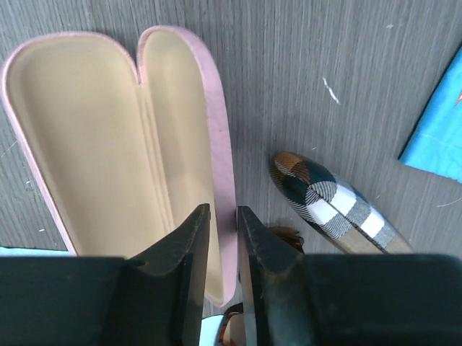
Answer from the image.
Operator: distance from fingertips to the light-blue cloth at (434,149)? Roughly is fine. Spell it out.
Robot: twenty centimetres
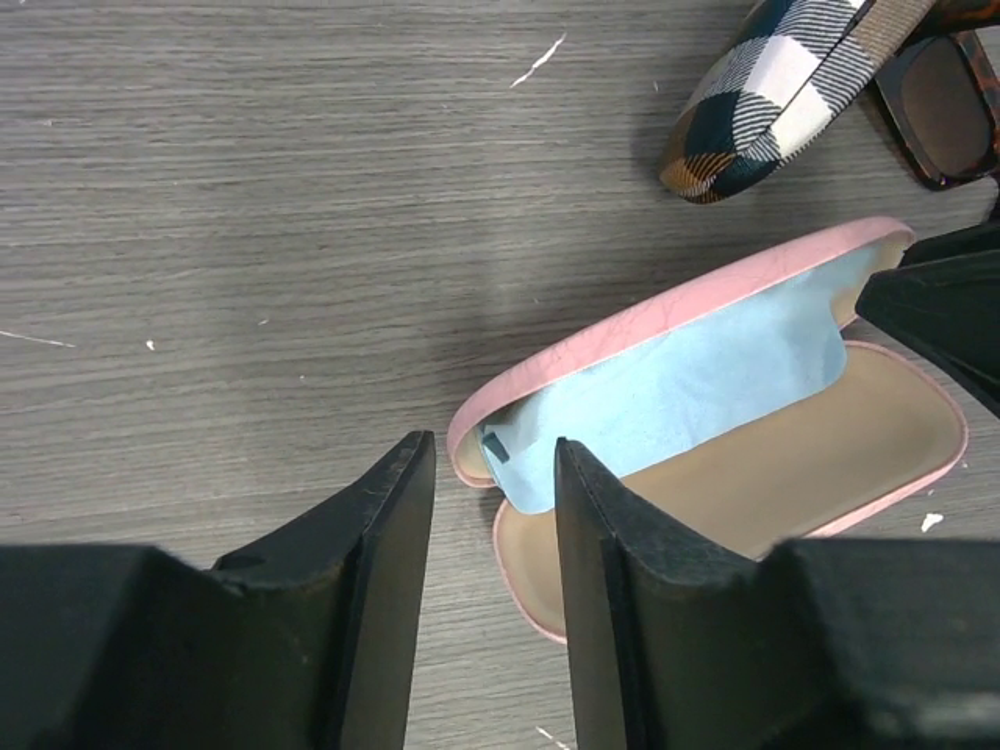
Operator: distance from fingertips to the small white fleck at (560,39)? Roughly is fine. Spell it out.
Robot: fourteen centimetres
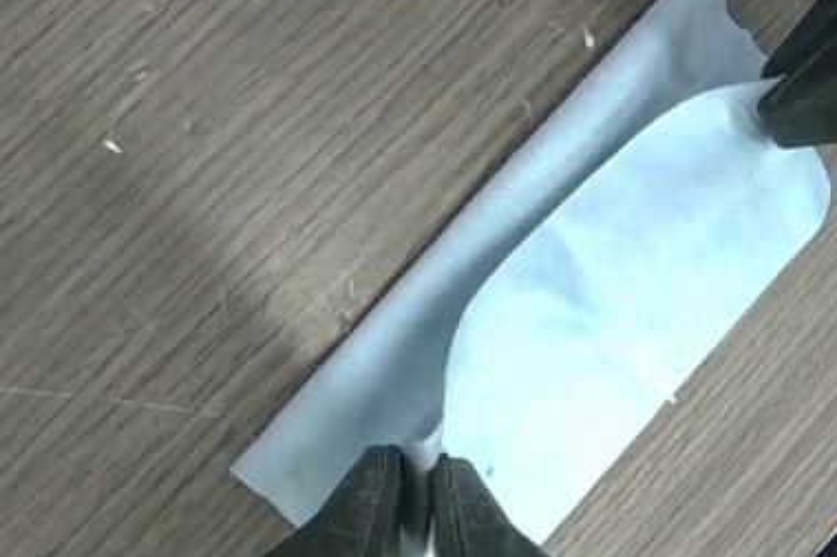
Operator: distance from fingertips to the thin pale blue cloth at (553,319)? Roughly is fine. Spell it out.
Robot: five centimetres
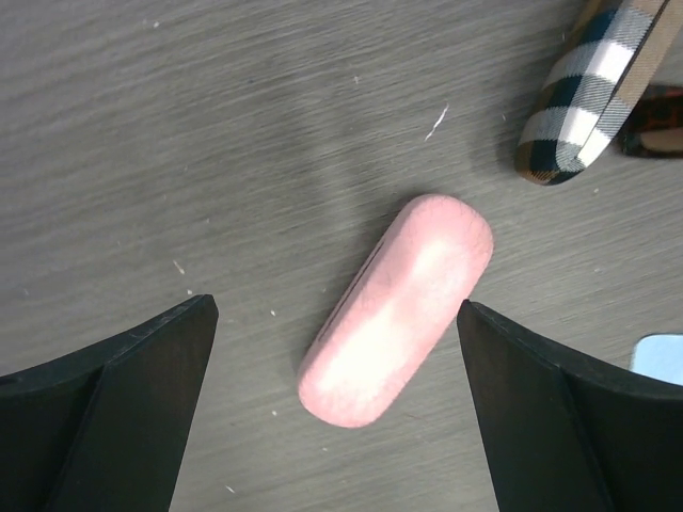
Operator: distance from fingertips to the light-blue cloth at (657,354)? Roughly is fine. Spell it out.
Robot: twenty-seven centimetres
